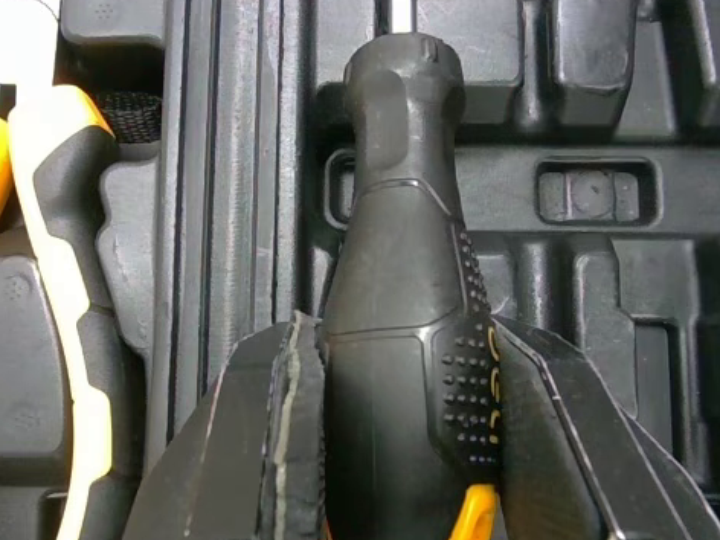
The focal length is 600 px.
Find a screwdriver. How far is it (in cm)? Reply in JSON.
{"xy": [412, 356], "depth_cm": 7.8}
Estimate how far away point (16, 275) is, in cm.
11.4
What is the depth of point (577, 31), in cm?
11.7
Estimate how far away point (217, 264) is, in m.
0.112
